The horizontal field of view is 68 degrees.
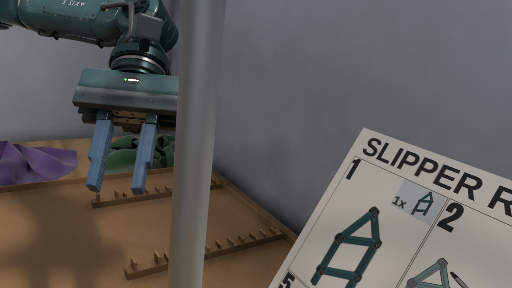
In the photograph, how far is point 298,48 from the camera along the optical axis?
0.656 m

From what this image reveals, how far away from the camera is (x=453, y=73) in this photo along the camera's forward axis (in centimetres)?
43.6

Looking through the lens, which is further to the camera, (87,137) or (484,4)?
(87,137)

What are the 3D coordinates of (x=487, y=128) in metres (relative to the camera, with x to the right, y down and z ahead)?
(0.251, -0.017, 0.410)

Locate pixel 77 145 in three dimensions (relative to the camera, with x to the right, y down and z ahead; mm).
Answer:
(-468, 4, 990)

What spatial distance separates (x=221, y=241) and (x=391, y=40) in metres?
0.403

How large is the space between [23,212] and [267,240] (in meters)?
0.418

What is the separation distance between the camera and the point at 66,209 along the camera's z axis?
670 mm

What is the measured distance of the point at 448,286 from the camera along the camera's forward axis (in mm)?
276

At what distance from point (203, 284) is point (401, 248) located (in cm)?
30.6

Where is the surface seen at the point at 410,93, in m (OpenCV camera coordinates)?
(0.198, -0.065, 0.484)

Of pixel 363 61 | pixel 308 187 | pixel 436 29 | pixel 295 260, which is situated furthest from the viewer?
pixel 308 187

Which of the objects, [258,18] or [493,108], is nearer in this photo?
[493,108]

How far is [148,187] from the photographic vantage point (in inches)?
31.18

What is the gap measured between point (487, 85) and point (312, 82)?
0.277 m

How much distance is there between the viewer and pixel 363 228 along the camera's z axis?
0.340 meters

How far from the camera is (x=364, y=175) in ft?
1.189

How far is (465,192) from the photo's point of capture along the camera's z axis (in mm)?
295

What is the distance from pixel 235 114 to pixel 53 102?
51.0cm

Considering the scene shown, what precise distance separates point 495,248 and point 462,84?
225 mm

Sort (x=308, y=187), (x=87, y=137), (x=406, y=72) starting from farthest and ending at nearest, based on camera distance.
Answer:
1. (x=87, y=137)
2. (x=308, y=187)
3. (x=406, y=72)

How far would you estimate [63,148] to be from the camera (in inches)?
37.73

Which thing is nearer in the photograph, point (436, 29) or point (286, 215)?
point (436, 29)
